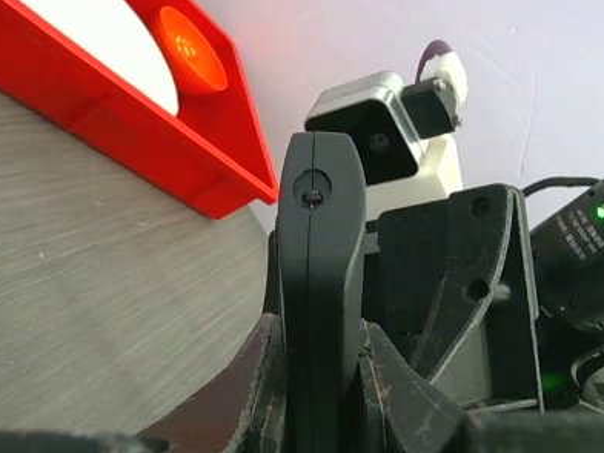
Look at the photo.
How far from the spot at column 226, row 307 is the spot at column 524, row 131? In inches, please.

They're about 16.5 in apart.

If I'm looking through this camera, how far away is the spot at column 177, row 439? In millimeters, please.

About 74 mm.

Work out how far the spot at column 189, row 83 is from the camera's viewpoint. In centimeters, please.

Its depth is about 69.9 cm.

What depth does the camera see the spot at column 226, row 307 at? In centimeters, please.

Depth: 59.4 cm.

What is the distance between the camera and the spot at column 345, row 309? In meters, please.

Roughly 0.096 m.

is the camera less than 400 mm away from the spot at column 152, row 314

Nope

